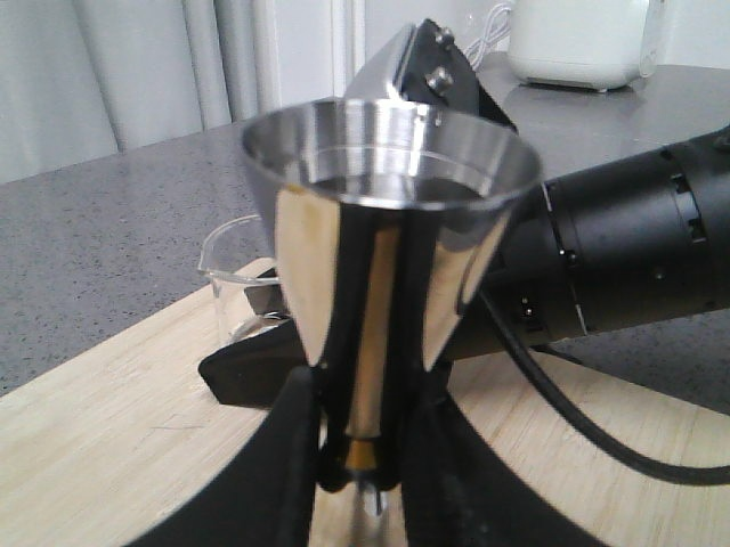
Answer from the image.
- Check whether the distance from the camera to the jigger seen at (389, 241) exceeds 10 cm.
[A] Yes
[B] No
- B
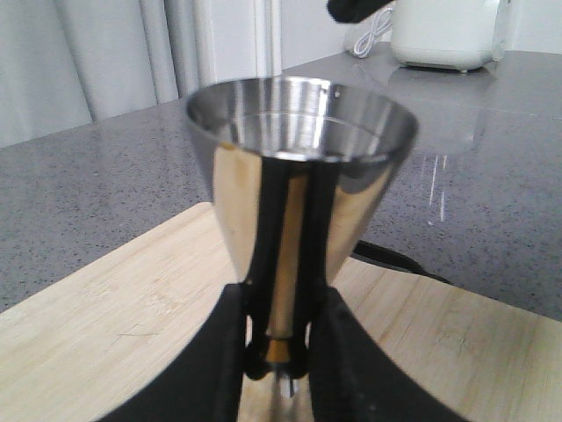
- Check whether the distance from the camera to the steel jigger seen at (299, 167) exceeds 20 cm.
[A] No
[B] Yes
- A
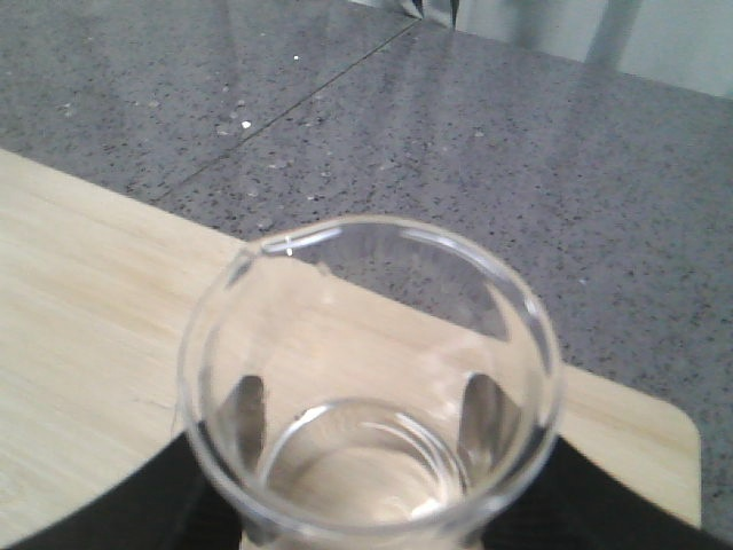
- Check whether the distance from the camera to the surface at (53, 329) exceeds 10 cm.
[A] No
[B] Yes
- B
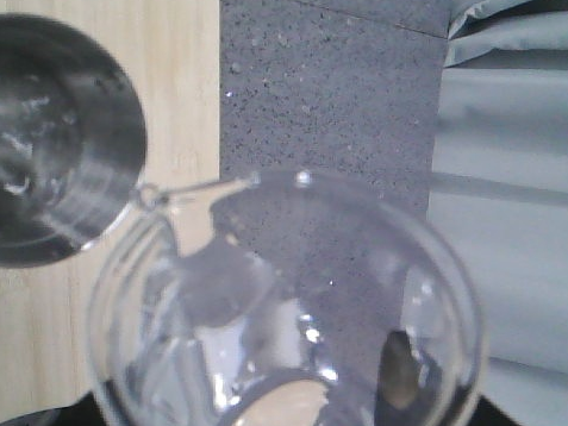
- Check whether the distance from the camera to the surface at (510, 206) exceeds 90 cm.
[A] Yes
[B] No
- B
